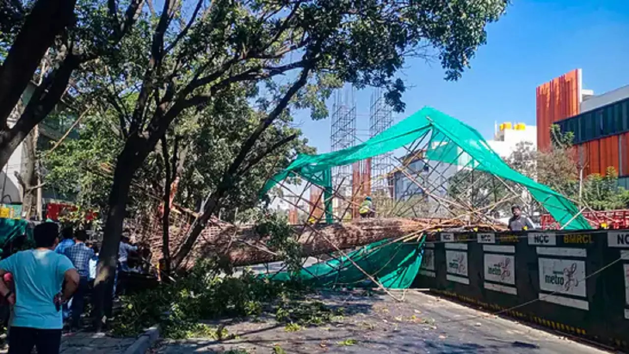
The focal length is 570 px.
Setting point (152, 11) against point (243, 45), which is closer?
point (243, 45)

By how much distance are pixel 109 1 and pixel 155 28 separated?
11.4 ft

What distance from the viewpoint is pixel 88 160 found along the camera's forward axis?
17141 mm

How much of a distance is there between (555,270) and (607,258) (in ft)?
4.40

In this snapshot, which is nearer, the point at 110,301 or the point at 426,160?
the point at 110,301

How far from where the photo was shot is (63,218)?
19266 millimetres

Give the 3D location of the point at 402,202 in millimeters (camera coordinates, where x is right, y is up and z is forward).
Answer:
(3422, -987, 22172)

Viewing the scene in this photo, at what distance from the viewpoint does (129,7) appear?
10.2 meters

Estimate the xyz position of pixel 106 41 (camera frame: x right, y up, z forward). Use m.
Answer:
(-3.34, 2.18, 9.11)

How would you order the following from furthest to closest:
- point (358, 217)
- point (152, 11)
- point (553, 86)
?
point (553, 86) → point (358, 217) → point (152, 11)

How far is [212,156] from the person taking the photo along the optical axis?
1798 cm

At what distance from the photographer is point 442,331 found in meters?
10.1

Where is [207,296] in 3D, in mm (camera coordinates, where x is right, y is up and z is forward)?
(-2248, -2506, 11953)

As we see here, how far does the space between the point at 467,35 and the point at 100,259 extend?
7556mm

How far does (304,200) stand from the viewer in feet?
52.3

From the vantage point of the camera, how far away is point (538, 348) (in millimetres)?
8656

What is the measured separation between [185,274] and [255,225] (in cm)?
244

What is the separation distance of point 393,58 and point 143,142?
4908 millimetres

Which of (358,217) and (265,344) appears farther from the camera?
(358,217)

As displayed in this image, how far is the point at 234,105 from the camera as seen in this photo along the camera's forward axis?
15469mm

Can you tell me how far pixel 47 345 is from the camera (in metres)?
4.60

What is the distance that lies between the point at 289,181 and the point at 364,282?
3791mm

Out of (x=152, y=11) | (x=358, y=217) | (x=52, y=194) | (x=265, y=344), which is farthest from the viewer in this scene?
(x=52, y=194)
